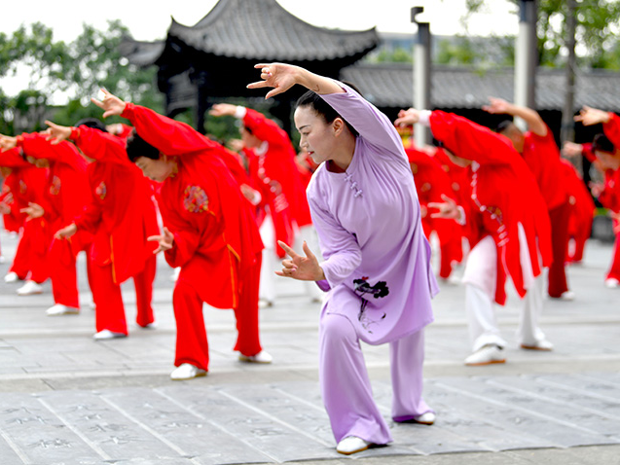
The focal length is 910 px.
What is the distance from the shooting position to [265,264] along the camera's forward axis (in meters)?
9.33

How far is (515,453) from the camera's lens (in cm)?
400

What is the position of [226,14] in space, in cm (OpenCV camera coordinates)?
(-175, -457, 1901)

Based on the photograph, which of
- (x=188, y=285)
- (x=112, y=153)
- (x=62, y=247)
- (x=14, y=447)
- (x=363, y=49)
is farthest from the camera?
(x=363, y=49)

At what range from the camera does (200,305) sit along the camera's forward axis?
561 cm

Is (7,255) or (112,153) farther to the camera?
(7,255)

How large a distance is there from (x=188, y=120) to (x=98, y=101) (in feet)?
59.8

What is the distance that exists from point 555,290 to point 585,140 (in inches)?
506

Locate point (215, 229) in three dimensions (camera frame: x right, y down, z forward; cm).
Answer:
(-59, -2, 572)

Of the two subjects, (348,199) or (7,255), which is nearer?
(348,199)

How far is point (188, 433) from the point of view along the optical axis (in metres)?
4.26

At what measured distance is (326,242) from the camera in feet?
13.7

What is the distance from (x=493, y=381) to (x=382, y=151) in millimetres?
2181

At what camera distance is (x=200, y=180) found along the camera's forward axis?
5.67m

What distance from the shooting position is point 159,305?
9.23m

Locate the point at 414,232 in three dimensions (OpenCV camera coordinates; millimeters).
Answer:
(481, 2, 4206)

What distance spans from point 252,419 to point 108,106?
1.91m

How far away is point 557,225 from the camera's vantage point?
33.9 ft

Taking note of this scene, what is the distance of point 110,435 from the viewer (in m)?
4.16

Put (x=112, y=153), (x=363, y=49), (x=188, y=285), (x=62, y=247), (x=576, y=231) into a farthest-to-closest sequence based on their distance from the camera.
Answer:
(x=363, y=49)
(x=576, y=231)
(x=62, y=247)
(x=112, y=153)
(x=188, y=285)

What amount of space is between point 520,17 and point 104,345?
9.32 m

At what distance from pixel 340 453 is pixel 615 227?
6.37 metres
